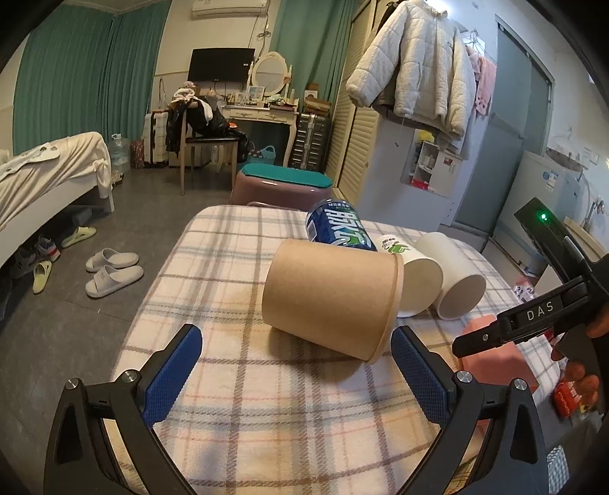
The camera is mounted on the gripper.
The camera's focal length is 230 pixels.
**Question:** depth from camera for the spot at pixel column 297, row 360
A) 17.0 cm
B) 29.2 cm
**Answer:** A) 17.0 cm

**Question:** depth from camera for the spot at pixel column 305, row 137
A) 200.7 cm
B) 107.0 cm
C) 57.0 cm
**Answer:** A) 200.7 cm

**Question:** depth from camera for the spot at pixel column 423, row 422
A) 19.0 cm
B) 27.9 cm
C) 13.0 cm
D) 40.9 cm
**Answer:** C) 13.0 cm

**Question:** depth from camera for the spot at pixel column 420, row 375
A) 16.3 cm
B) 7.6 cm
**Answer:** B) 7.6 cm

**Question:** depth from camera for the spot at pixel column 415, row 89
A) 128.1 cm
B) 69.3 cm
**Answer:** B) 69.3 cm

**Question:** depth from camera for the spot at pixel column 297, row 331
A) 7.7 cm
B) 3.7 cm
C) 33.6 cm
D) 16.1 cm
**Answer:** D) 16.1 cm

